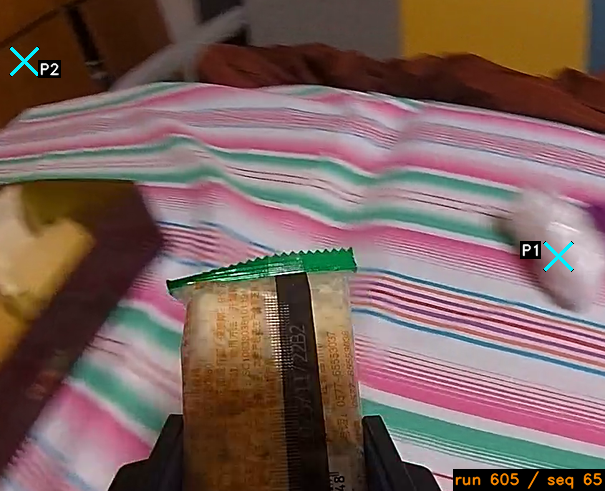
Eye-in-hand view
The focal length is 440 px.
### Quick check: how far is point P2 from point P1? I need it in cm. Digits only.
119.6

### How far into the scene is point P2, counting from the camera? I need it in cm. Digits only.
90.0

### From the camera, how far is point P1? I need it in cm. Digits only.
19.5

